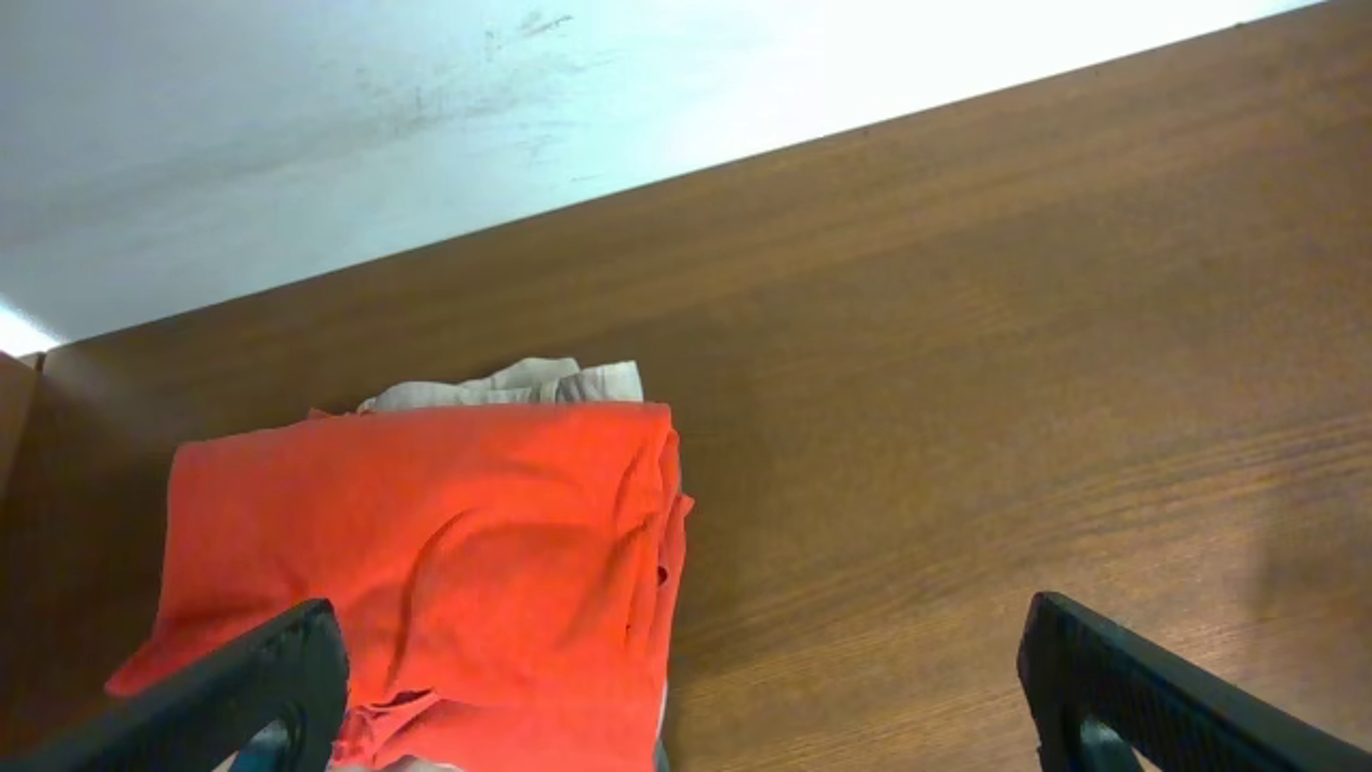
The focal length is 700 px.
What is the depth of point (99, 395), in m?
0.596
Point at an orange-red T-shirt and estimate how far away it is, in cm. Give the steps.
Pixel: (429, 560)
Edge pixels: (161, 586), (678, 586)
Size in the image = 678 - 161 = 517 px
Actual size ≈ 24.3 cm
Distance = focal length * actual size / size in the image = 700 * 24.3 / 517 = 32.9 cm
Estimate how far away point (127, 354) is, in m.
0.617
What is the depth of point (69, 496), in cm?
54.7
